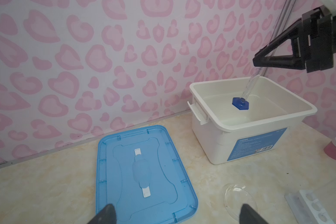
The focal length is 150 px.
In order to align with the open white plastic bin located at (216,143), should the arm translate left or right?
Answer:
The open white plastic bin located at (216,143)? right.
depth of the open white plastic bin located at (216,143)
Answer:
Looks like 15.9 inches.
